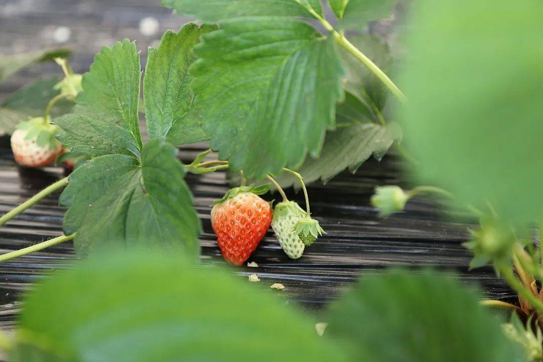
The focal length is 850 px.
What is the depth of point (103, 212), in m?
0.357
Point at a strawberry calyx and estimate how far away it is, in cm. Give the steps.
Position in the image: (243, 190)
Opposite edges: (213, 203), (269, 185)
Apparent size = √((269 − 213)² + (203 − 185)²) = 59 px
True size ≈ 3.0 cm
Depth = focal length × true size ÷ apparent size = 850 × 3.0 ÷ 59 = 43.2 cm
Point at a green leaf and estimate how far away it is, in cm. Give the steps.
Position in the image: (266, 92)
Opposite edges: (265, 175), (267, 18)
Apparent size = √((267 − 265)² + (175 − 18)²) = 157 px
True size ≈ 6.4 cm
Depth = focal length × true size ÷ apparent size = 850 × 6.4 ÷ 157 = 34.6 cm
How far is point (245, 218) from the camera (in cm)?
43.0
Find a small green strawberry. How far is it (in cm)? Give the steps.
Position in the image: (287, 227)
Opposite edges: (284, 201), (293, 258)
Apparent size = √((293 − 284)² + (258 − 201)²) = 58 px
True size ≈ 2.9 cm
Depth = focal length × true size ÷ apparent size = 850 × 2.9 ÷ 58 = 42.5 cm
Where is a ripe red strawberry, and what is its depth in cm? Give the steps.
Position in the image: (240, 222)
Opposite edges: (230, 262), (250, 186)
Apparent size = √((250 − 230)² + (262 − 186)²) = 79 px
True size ≈ 4.0 cm
Depth = focal length × true size ÷ apparent size = 850 × 4.0 ÷ 79 = 43.0 cm
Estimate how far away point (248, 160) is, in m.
0.366
